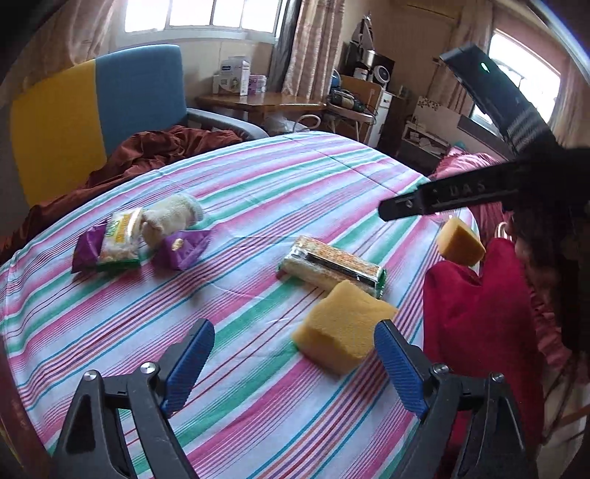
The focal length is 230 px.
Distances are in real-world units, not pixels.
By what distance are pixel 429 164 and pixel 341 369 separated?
260.9cm

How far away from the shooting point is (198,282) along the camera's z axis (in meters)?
0.205

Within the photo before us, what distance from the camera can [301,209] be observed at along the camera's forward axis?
1.034 feet

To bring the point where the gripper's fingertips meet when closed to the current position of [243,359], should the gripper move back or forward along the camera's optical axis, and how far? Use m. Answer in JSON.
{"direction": "forward", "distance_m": 0.032}

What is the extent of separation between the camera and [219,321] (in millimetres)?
182

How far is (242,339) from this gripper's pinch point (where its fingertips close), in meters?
0.068

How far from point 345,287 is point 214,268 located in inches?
5.12

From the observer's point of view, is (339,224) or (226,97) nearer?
(339,224)

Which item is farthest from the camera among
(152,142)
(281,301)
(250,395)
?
(152,142)

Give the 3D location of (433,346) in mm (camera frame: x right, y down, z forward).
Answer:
(126, 80, 164)

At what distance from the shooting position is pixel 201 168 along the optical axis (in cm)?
36.2

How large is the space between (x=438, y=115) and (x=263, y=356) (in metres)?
2.878

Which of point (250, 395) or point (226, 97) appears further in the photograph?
point (226, 97)

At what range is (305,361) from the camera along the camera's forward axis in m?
0.168

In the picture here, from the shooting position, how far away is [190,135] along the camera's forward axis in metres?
0.537

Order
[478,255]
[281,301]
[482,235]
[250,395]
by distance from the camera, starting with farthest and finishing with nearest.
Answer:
[482,235], [478,255], [281,301], [250,395]

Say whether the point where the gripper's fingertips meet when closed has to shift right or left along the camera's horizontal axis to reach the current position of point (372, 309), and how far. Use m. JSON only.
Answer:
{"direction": "right", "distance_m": 0.064}

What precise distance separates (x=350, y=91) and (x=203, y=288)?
2.197 m

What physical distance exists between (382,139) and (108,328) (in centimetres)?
277.8

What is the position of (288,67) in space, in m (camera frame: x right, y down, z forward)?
(-0.035, -1.326, 1.156)

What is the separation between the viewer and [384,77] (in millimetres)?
1565

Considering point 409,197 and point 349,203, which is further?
point 349,203

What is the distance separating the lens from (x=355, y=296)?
0.578ft

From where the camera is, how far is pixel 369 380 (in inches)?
6.27

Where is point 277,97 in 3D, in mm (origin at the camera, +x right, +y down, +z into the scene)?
(-86, -899, 1030)

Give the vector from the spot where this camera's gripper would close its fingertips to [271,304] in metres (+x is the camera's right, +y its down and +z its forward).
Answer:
(-0.019, 0.008, 0.072)

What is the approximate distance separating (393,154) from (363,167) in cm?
226.2
